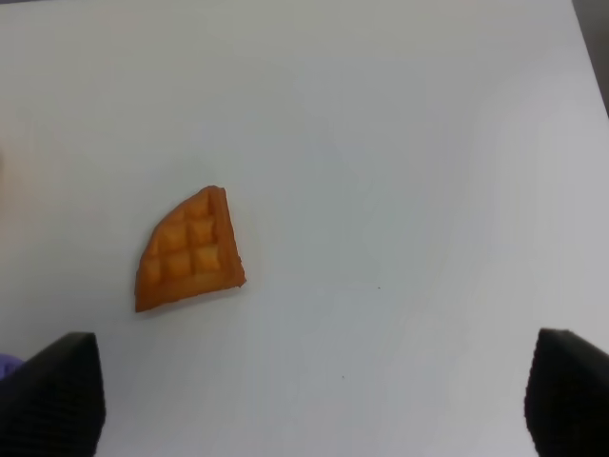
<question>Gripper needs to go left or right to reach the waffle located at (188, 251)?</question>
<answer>left</answer>
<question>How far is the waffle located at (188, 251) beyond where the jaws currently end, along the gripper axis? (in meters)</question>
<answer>0.308</answer>
